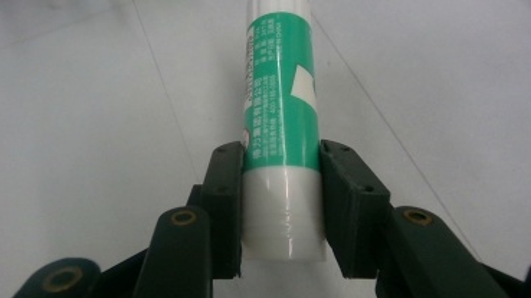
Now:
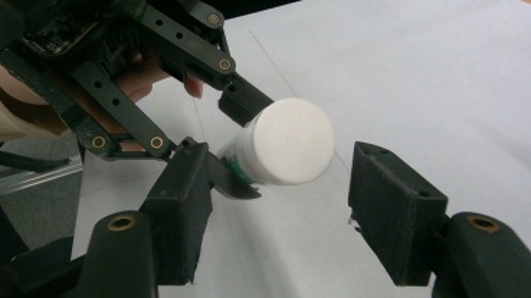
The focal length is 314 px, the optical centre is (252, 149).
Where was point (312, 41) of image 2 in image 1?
out of view
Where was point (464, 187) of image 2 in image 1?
[446, 27]
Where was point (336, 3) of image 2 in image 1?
out of view
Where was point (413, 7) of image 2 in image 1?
out of view
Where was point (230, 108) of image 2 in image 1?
moved
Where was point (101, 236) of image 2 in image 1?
on the gripper
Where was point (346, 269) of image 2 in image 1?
hidden
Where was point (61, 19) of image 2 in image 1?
out of view
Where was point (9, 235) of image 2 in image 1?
out of view
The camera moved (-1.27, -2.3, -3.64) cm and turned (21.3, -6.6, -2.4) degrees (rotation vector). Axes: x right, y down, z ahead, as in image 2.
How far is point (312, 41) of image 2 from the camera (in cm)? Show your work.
In image 1: out of view, so can't triangulate
Estimated depth: about 36.1 cm
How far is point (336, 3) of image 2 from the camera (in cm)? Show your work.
In image 1: out of view, so can't triangulate
Estimated depth: about 42.2 cm
